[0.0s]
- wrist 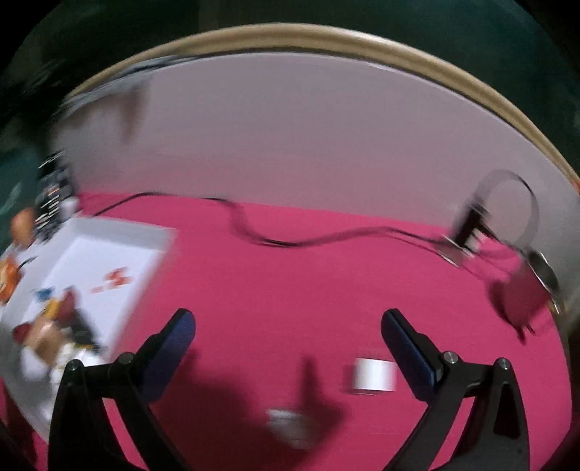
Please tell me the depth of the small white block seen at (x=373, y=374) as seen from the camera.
155 millimetres
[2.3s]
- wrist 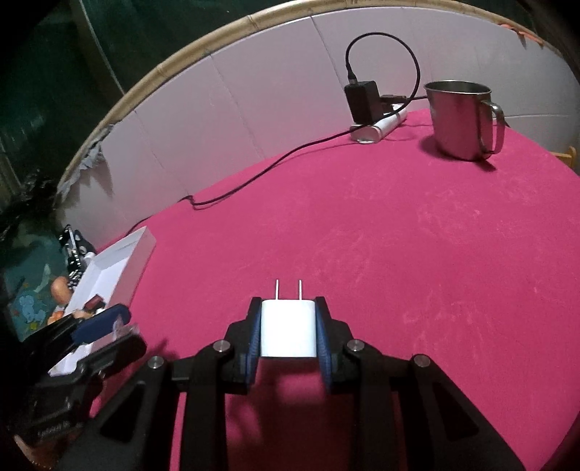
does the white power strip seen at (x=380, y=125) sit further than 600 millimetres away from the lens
no
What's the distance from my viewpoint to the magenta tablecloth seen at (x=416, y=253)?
155 millimetres
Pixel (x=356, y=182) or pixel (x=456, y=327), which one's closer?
pixel (x=456, y=327)
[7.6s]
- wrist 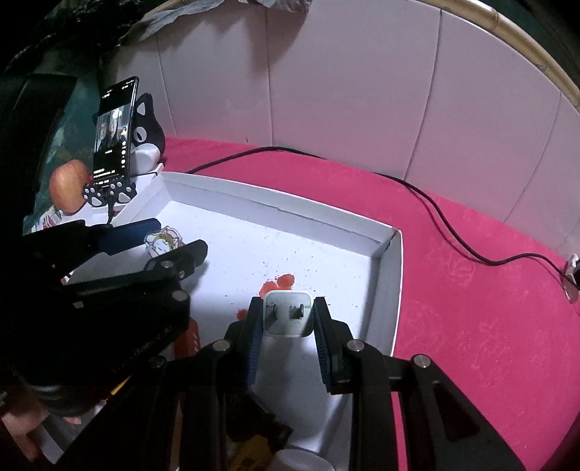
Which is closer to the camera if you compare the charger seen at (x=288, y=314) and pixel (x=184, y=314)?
pixel (x=184, y=314)
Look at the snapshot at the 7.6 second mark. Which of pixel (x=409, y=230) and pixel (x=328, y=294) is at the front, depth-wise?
pixel (x=328, y=294)
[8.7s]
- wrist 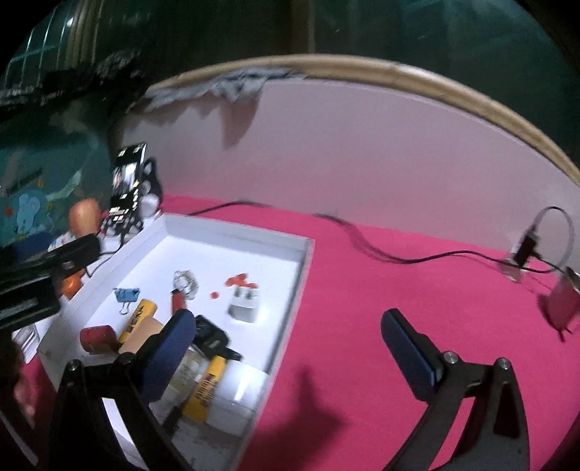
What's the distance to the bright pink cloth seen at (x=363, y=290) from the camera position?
271 millimetres
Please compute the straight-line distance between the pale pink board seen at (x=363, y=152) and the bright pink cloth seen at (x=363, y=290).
225 millimetres
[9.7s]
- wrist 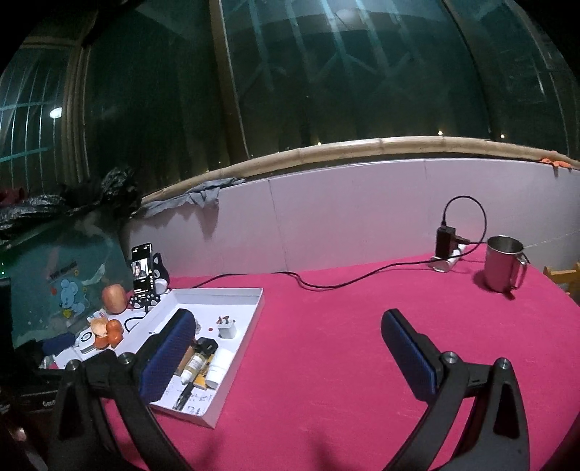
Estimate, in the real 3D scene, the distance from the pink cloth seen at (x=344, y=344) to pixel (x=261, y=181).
408 millimetres
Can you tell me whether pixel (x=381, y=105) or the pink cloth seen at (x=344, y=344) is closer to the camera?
the pink cloth seen at (x=344, y=344)
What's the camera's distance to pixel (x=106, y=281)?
532 millimetres
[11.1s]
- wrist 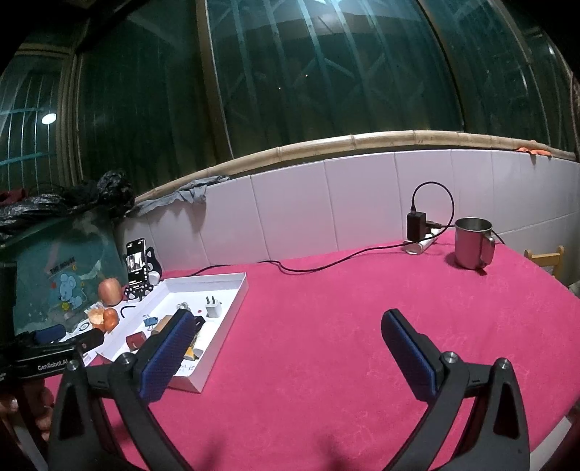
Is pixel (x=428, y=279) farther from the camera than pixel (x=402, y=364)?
yes
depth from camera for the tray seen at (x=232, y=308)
400 millimetres
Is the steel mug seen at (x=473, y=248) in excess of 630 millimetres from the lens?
no
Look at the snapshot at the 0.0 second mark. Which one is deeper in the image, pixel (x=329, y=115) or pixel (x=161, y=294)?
pixel (x=329, y=115)
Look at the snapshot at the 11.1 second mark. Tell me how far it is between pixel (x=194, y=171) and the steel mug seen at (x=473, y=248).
836 millimetres
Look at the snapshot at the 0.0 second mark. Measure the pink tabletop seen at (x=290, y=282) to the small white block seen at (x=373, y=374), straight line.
143 millimetres
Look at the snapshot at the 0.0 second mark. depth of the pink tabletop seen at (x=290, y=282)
261 millimetres
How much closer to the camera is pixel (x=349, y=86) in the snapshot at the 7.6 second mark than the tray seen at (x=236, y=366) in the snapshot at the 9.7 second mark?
91 millimetres
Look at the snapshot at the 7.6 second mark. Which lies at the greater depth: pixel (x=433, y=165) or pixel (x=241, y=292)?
pixel (x=433, y=165)
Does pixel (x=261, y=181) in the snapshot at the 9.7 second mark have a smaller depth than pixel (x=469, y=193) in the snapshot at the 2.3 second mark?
no
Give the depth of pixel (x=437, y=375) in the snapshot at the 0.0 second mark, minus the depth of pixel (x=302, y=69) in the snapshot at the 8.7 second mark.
-248 millimetres
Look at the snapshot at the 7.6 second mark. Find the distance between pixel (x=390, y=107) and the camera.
205 millimetres
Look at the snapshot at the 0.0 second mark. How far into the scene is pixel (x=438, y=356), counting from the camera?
63 millimetres
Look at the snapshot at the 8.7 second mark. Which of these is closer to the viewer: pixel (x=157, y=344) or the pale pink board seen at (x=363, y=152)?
pixel (x=157, y=344)
